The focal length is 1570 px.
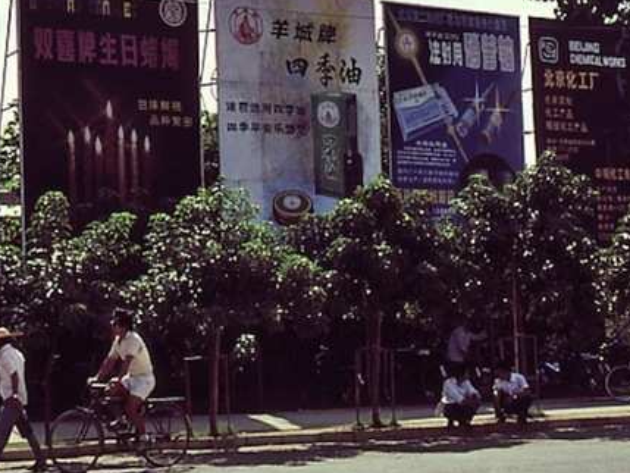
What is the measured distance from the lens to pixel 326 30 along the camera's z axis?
1171 inches

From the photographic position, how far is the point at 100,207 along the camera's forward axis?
2672 cm

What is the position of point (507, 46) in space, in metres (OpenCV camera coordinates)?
(3.89, -3.85, 32.01)

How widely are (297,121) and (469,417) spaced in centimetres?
849

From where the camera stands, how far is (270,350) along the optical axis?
28116 millimetres

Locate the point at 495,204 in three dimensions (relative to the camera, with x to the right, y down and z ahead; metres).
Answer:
(2.93, -0.51, 25.65)

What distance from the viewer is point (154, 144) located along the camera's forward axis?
2743cm

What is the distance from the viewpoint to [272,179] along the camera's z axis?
28.7 m

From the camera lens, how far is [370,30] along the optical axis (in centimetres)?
3029

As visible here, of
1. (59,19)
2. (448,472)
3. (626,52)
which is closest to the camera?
(448,472)

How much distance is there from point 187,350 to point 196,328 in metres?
3.33

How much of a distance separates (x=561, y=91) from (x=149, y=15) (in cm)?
936

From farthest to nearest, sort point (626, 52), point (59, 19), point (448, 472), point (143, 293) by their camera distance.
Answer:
point (626, 52), point (59, 19), point (143, 293), point (448, 472)

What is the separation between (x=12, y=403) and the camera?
17582mm

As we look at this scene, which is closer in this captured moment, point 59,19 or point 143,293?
point 143,293

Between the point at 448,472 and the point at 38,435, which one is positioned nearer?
the point at 448,472

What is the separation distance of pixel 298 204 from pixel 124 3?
16.1ft

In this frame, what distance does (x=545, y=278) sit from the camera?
84.8 ft

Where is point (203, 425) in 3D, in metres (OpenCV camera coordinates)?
(-1.72, 2.91, 24.12)

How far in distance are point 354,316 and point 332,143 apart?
18.7 feet

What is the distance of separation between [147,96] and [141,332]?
617cm

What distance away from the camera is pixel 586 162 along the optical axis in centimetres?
3256
